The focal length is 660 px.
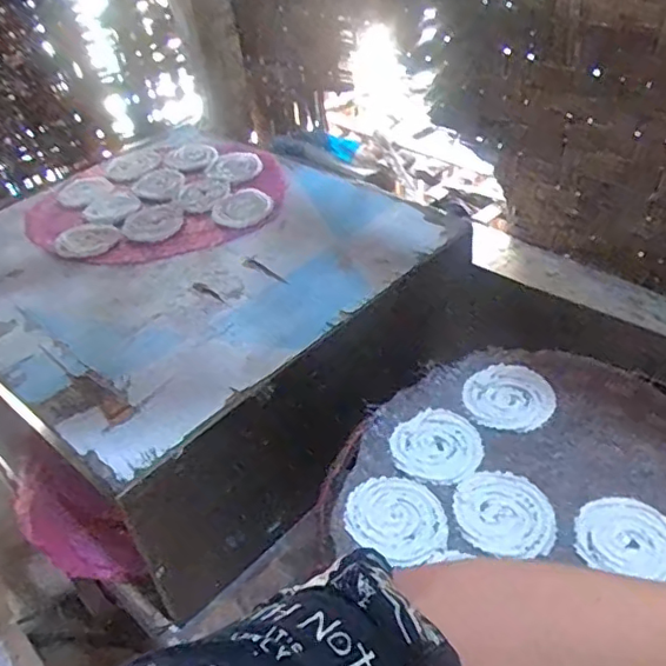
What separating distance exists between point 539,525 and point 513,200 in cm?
63.1

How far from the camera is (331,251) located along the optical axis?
2.638 ft

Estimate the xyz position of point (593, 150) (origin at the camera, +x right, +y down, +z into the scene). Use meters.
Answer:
(0.350, -0.246, 0.886)

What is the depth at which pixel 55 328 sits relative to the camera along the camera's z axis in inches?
28.32

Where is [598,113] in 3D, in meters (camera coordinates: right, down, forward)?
(0.344, -0.284, 0.854)

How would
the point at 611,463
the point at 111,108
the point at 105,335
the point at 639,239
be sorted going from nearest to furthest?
the point at 611,463, the point at 105,335, the point at 639,239, the point at 111,108

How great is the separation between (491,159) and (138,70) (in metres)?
0.679

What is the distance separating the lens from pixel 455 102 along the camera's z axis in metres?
1.019

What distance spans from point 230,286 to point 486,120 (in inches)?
19.55

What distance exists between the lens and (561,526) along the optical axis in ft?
1.720

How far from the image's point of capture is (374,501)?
0.551 metres

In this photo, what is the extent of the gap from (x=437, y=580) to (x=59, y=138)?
3.722ft

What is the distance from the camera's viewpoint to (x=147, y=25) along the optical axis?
1.214m

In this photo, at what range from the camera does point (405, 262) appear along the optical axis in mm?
779

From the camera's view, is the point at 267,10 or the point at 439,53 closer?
the point at 439,53

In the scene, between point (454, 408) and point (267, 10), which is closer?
point (454, 408)

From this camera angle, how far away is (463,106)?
101.6 centimetres

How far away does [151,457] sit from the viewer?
57.6cm

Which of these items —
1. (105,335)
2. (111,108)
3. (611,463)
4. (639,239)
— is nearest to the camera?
(611,463)

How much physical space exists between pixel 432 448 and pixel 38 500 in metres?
0.535

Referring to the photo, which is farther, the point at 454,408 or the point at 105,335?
the point at 105,335

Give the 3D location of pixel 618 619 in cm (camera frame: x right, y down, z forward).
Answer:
(11.5, 11.5, 26.6)

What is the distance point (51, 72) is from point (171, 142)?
10.45 inches
